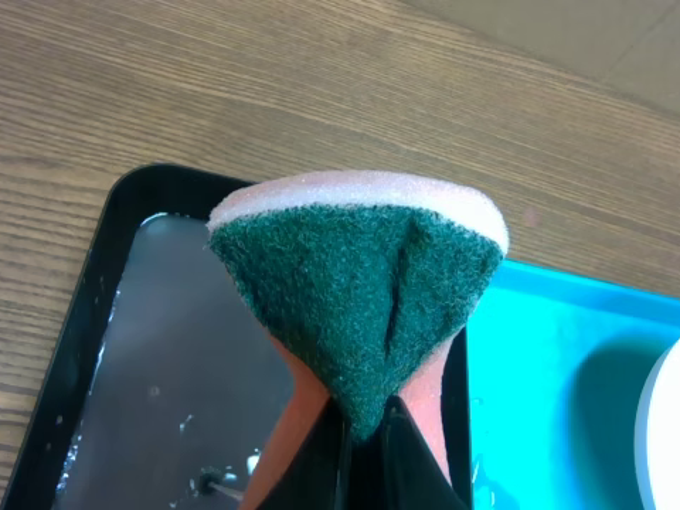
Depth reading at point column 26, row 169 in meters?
Seen from the camera, point column 26, row 169 lies at a depth of 0.258 metres.

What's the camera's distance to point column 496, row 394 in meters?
Along the camera's viewing axis, point column 496, row 394 is 0.275 metres out.

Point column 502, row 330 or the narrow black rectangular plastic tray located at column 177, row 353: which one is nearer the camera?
Comparing point column 502, row 330 and the narrow black rectangular plastic tray located at column 177, row 353, the smaller distance from the camera belongs to the narrow black rectangular plastic tray located at column 177, row 353.

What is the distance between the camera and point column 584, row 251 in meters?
From the look of it, point column 584, row 251 is 0.348 metres from the camera.

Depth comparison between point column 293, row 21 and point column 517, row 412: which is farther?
Between point column 293, row 21 and point column 517, row 412, the greater distance from the camera belongs to point column 293, row 21.

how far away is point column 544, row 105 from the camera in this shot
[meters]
The distance from the camera to point column 544, row 105 comes out to 0.409 metres.

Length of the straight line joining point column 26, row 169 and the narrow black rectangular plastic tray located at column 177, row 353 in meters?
The vector from point column 26, row 169 to the narrow black rectangular plastic tray located at column 177, row 353 has a length of 0.133 metres.

